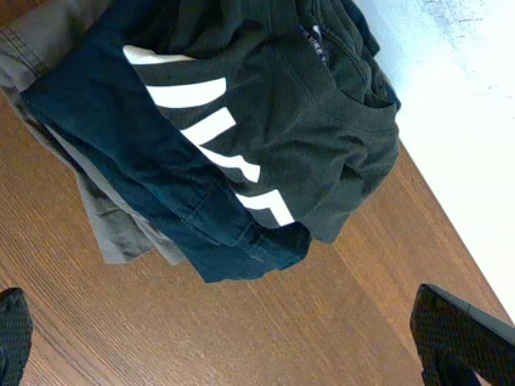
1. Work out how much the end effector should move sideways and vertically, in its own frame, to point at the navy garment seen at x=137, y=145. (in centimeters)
Move 6.4 centimeters left and 4.0 centimeters down.
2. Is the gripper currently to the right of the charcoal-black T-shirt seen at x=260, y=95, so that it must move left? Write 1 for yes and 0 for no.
0
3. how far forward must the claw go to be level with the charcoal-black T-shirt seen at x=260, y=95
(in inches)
7.6 inches ahead.
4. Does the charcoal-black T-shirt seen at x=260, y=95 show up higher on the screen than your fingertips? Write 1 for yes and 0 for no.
1.
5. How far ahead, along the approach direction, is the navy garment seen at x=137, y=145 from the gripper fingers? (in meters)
Around 0.197 meters to go.
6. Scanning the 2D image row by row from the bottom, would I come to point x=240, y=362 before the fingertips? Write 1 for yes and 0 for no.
1.
